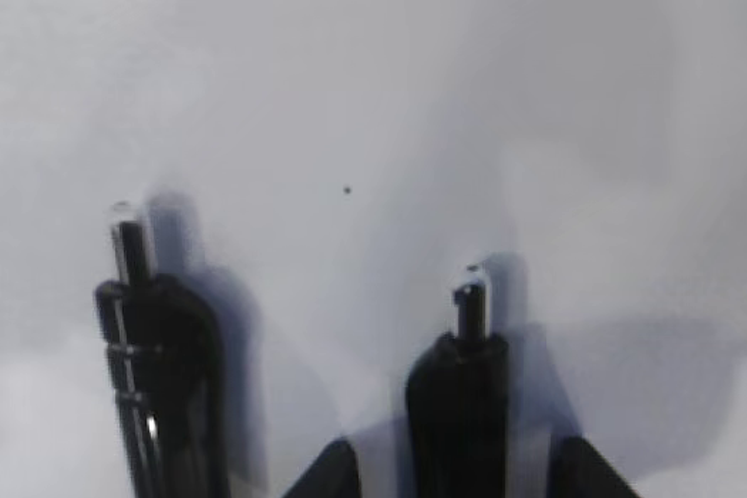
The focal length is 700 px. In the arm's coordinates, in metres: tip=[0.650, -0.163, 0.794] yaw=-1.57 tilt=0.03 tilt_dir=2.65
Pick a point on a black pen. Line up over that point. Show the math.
Black pen: pixel (457, 394)
Going straight down, the gripper lands at: (451, 461)
Gap right in the picture ≈ 0.001 m
Gap up in the picture ≈ 0.020 m
Picture right, in the arm's axes = (cos(yaw), sin(yaw)) = (cos(-1.57), sin(-1.57)) = (0.001, -1.000)
Picture up, in the arm's axes = (-sin(yaw), cos(yaw)) = (1.000, 0.001)
Move = gap right * picture right + gap up * picture up = 0.001 * (0.001, -1.000) + 0.020 * (1.000, 0.001) = (0.020, -0.001) m
Target = tip + move = (0.650, -0.163) + (0.020, -0.001) = (0.670, -0.164) m
Length of the move = sqrt(0.020^2 + (-0.001)^2) = 0.02002 m
Lined up before the move (within 0.02 m)? 0.02002 >= 0.02, so no
